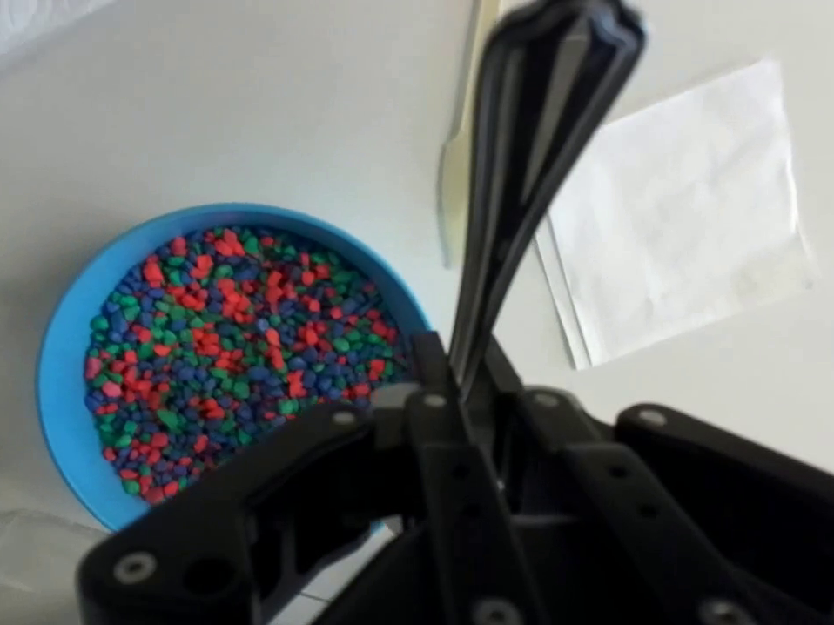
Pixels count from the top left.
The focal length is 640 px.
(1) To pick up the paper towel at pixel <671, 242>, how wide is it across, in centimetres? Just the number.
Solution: 13.1
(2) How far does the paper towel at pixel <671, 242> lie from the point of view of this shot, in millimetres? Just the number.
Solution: 332
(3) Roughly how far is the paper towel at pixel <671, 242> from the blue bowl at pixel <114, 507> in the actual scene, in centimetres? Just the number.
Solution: 30.7
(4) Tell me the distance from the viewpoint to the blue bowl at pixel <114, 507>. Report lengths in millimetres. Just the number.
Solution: 296
